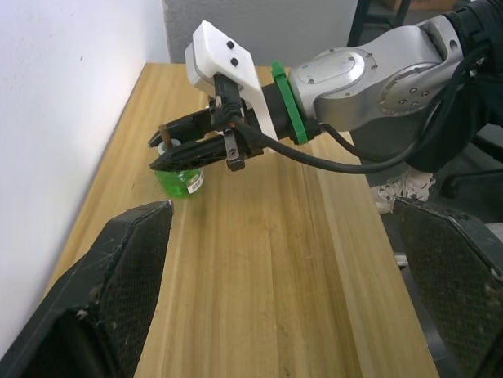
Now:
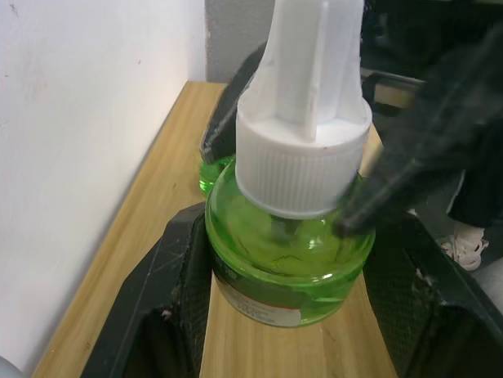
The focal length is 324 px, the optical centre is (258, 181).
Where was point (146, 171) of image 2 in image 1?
[104, 171]
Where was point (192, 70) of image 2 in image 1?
[150, 50]
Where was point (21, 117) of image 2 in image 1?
out of view
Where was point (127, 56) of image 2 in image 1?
[66, 56]
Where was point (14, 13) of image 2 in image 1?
out of view
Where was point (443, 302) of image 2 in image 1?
on the gripper
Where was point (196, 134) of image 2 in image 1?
[155, 125]
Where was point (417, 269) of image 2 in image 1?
on the gripper
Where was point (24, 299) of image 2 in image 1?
out of view
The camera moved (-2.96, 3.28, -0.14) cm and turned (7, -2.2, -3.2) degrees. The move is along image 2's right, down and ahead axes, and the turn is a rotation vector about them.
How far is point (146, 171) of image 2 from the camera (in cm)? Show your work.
In image 1: (104, 171)
Lens distortion: small
Corrected for the turn = (104, 171) rotated by (-7, 2.2, 3.2) degrees = (118, 202)
Disparity in y = 202 - 171 = 31 px
Pixels from centre = 202 - 181 = 21 px
Depth = (focal length · move down - pixels from centre · move ahead) / disparity = (324 · 3.28 - 21 · (-0.14)) / 31 = (1062.72 - (-2.94)) / 31 = 1065.66 / 31 = 34.4 cm
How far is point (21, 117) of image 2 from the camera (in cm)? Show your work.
In image 1: out of view, so can't triangulate
Estimated depth ≈ 17.6 cm
